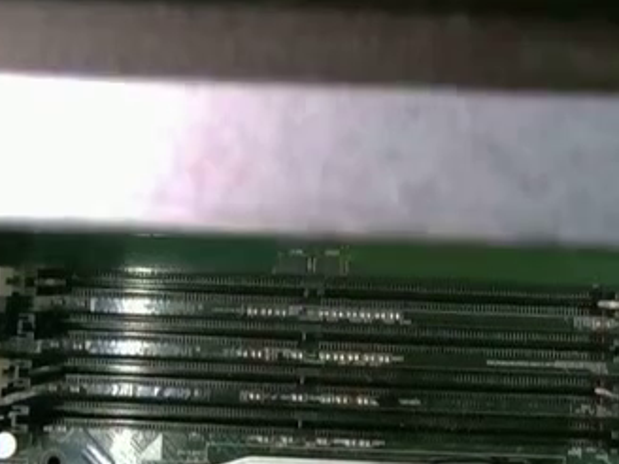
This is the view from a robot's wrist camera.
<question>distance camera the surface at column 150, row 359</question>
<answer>7.3 in</answer>
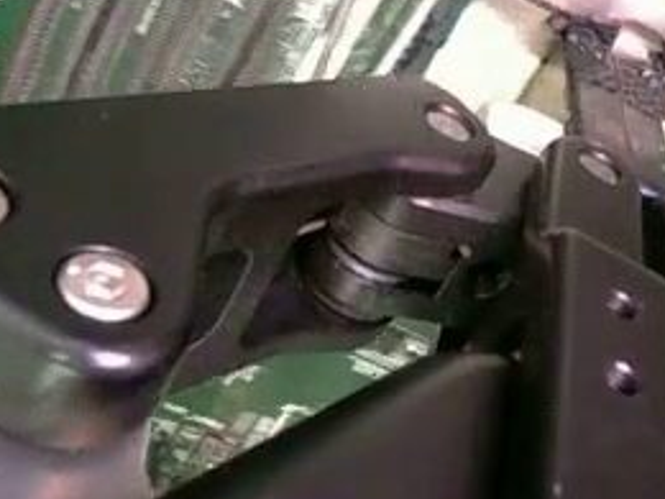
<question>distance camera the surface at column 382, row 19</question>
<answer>6.0 in</answer>
